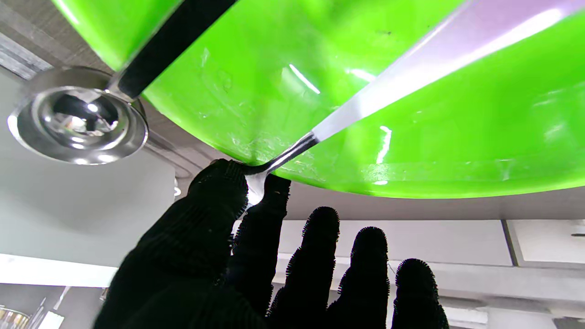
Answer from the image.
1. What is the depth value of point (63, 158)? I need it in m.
0.08 m.
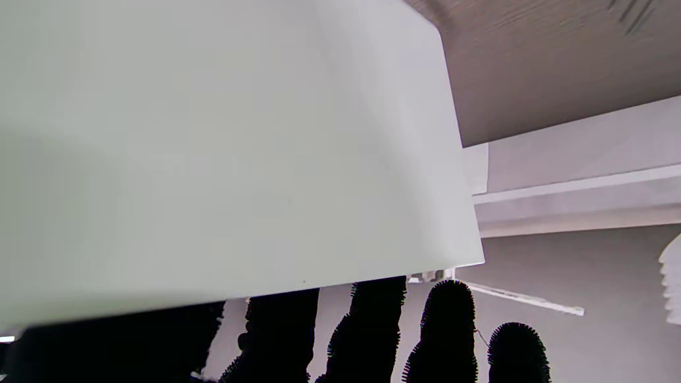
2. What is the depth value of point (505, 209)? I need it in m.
0.35 m.
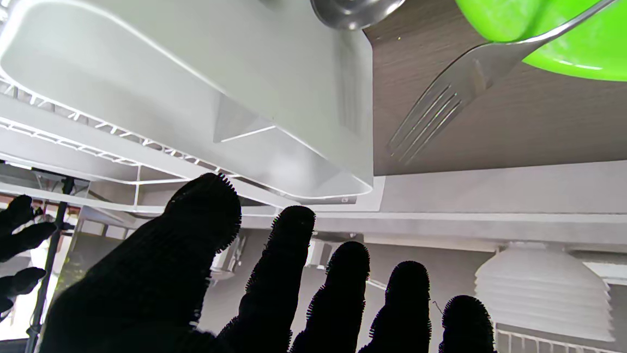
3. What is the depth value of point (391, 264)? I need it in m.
0.38 m.
